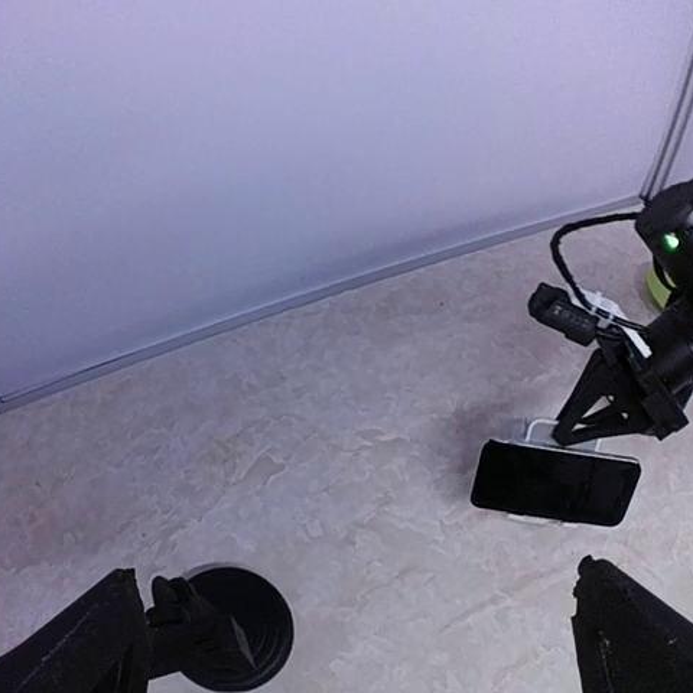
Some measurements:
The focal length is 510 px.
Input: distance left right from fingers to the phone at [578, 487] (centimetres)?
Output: From here, 19.0 cm to the right.
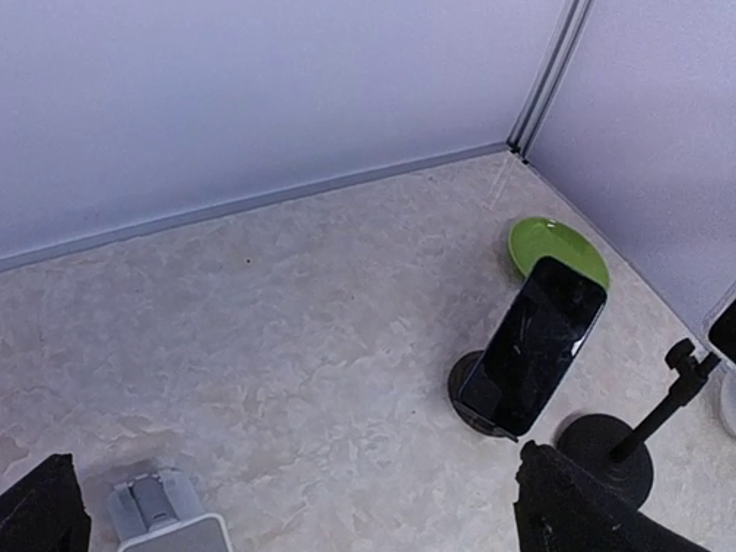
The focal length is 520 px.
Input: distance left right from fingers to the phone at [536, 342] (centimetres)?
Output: From here, 20.1 cm to the right.
